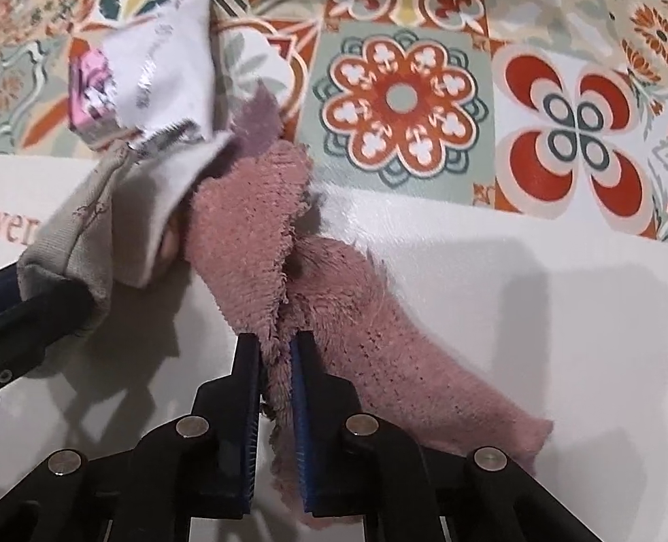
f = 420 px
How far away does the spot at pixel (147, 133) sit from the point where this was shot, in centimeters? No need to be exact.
18
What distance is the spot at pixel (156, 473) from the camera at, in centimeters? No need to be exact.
6
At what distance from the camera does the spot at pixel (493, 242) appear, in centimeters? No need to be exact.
17
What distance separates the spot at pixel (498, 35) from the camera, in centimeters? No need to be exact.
19
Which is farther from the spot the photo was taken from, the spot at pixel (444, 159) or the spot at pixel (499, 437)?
spot at pixel (444, 159)
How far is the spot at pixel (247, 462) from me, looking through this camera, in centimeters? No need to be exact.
7
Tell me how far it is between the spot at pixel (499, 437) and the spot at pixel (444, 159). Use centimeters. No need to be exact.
12
